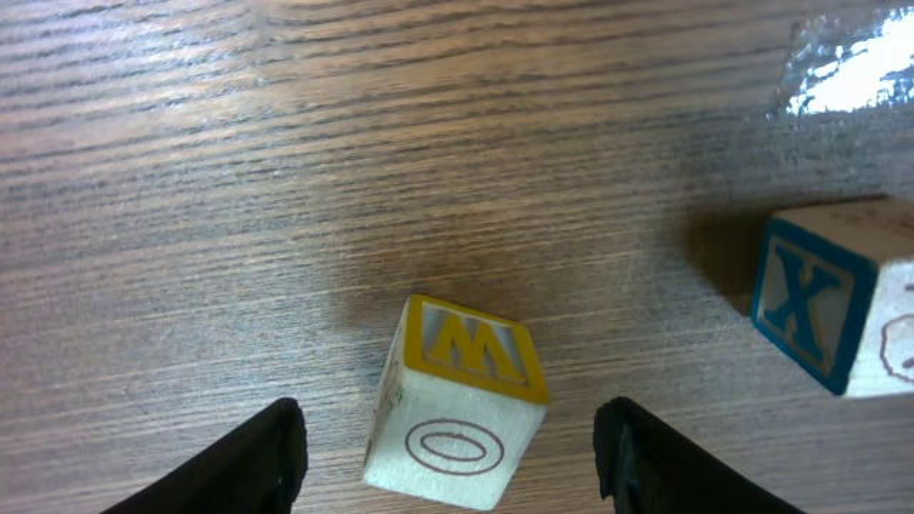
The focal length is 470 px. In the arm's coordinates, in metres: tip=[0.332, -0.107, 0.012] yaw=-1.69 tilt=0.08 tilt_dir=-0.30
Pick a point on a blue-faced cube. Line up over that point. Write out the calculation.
Blue-faced cube: at (833, 301)
Where the gripper would land: (454, 422)
Offset right in the picture ≈ 0.074 m
Offset up in the picture ≈ 0.027 m
Picture right, in the arm's axes = (cos(yaw), sin(yaw)) = (cos(-1.69), sin(-1.69)) = (-0.119, -0.993)
Picture up, in the arm's axes = (-sin(yaw), cos(yaw)) = (0.993, -0.119)
Move = offset right × picture right + offset up × picture up = 0.074 × (-0.119, -0.993) + 0.027 × (0.993, -0.119) = (0.018, -0.077) m
New position = tip + move = (0.332, -0.107) + (0.018, -0.077) = (0.350, -0.184) m
Distance to move = √(0.018² + (-0.077)²) = 0.079 m
Already lined up (within 0.02 m)? 0.079 ≥ 0.02, so no
